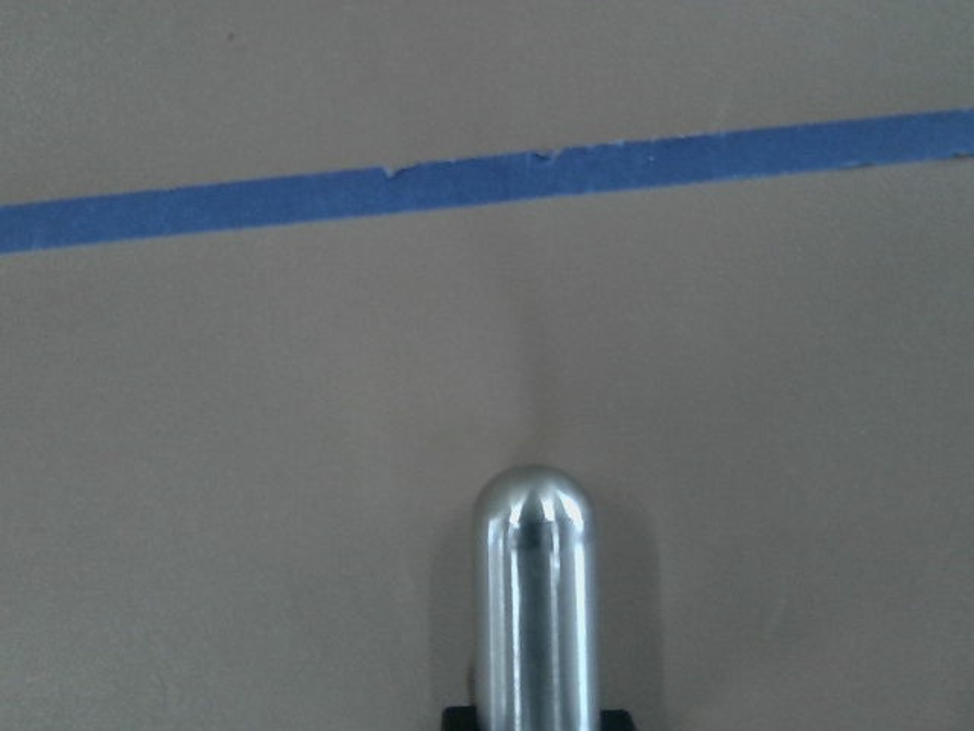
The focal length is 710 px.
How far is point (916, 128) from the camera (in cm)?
14.7
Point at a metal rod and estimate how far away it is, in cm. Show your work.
Pixel: (533, 521)
Edge pixels: (477, 598), (595, 598)
Size in the image = 595 - 477 = 118 px
Actual size ~ 2.5 cm
Depth = focal length * actual size / size in the image = 710 * 2.5 / 118 = 15.0 cm
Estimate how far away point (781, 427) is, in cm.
15.3
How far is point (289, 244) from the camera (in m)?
0.15
